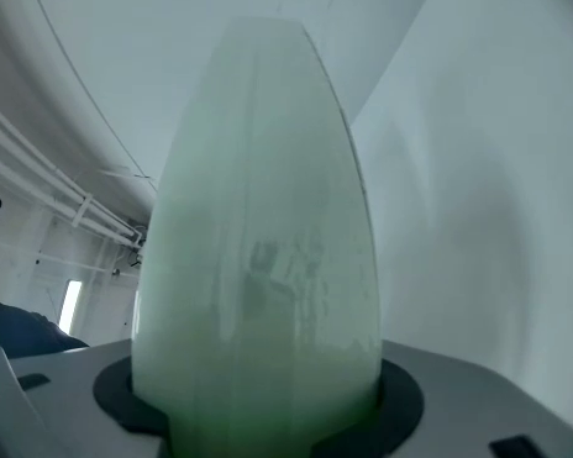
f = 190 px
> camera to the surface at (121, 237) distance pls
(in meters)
1.881 meters.
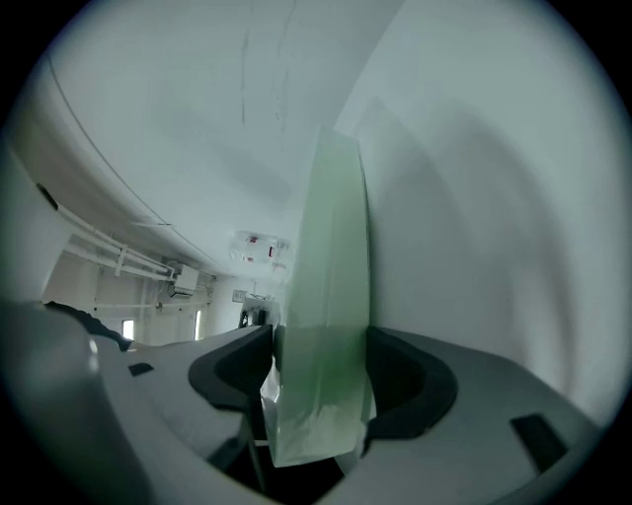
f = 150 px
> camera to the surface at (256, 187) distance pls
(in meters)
0.778 meters.
